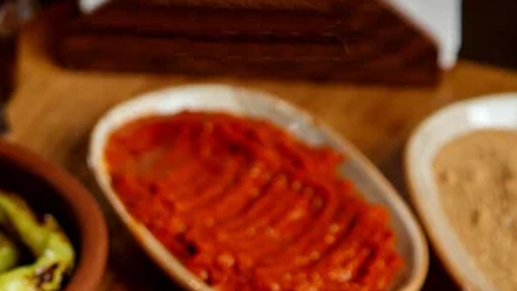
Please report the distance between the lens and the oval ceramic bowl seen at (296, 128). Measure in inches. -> approx. 39.5 in
